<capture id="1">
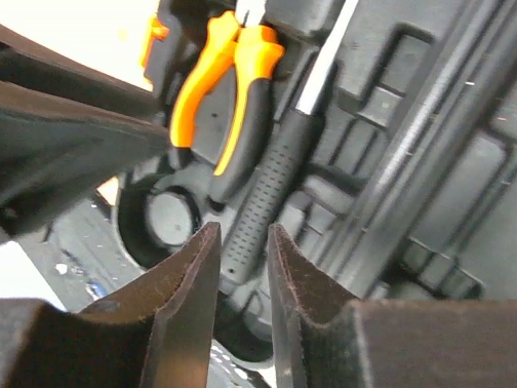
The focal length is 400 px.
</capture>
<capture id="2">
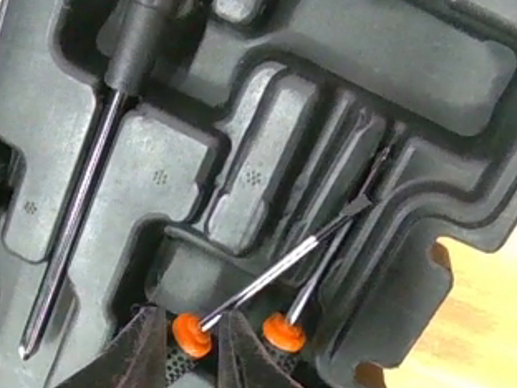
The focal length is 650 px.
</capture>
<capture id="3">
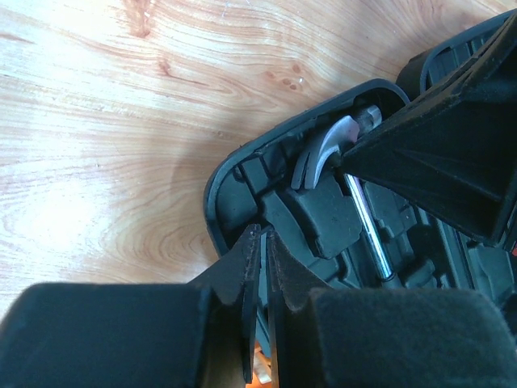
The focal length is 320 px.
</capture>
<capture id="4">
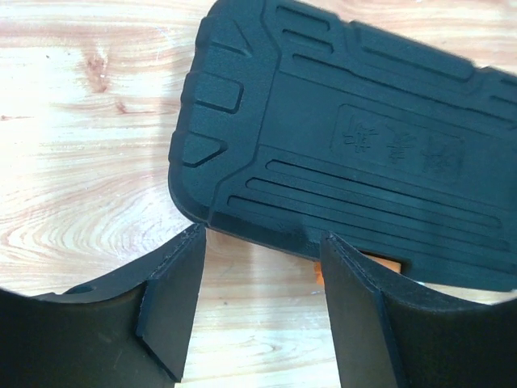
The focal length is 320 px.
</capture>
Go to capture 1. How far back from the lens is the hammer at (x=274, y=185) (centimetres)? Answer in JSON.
{"answer_cm": 20.0}

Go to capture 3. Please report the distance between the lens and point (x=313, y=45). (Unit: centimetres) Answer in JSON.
{"answer_cm": 19.6}

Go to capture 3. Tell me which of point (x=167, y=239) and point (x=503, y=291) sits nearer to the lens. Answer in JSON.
{"answer": "point (x=167, y=239)"}

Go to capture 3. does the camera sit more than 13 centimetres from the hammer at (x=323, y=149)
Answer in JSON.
{"answer": true}

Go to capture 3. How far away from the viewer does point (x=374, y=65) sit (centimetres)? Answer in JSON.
{"answer_cm": 21.6}

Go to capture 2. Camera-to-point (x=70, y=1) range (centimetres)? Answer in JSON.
{"answer_cm": 14.4}

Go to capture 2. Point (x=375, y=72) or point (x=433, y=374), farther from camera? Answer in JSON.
{"answer": "point (x=433, y=374)"}

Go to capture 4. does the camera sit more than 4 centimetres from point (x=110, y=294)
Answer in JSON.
{"answer": true}

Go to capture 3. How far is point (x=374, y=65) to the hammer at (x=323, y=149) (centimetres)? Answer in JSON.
{"answer_cm": 9.3}

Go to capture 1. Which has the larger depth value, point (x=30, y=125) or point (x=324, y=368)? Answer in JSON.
{"answer": "point (x=30, y=125)"}

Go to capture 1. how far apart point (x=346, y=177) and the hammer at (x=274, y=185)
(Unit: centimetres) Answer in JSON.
{"answer_cm": 3.6}

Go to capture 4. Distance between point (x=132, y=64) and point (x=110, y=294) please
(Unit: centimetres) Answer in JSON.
{"answer_cm": 20.3}

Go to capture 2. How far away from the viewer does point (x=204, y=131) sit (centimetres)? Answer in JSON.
{"answer_cm": 14.7}

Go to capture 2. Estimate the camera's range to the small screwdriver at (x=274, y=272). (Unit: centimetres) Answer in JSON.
{"answer_cm": 14.8}

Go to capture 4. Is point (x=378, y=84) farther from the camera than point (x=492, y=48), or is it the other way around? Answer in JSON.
{"answer": "point (x=492, y=48)"}

